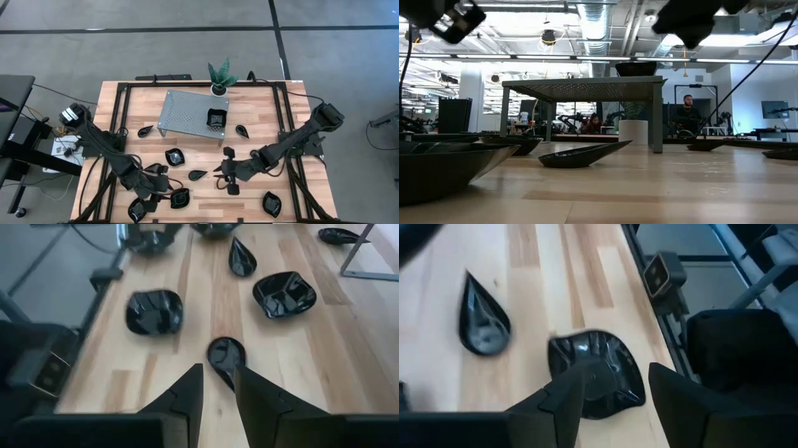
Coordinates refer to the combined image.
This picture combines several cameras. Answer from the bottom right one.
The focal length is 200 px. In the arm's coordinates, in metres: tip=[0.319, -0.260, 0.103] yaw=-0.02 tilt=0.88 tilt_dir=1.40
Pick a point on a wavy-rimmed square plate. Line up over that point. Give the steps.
Wavy-rimmed square plate: pixel (595, 373)
Spot straight below the gripper: (594, 405)
Gap right in the picture ≈ 0.000 m
Gap up in the picture ≈ 0.031 m
Picture right, in the arm's axes = (cos(yaw), sin(yaw)) = (cos(-0.02), sin(-0.02)) = (1.000, -0.020)
Picture up, in the arm's axes = (-sin(yaw), cos(yaw)) = (0.020, 1.000)
Move = gap right × picture right + gap up × picture up = 0.000 × (1.000, -0.020) + 0.031 × (0.020, 1.000) = (0.001, 0.031) m
Goal = tip + move = (0.319, -0.260) + (0.001, 0.031) = (0.320, -0.229) m
Length of the move = √(0.001² + 0.031²) = 0.031 m
Lined up to begin with (within 0.02 m)? 0.031 ≥ 0.02, so no
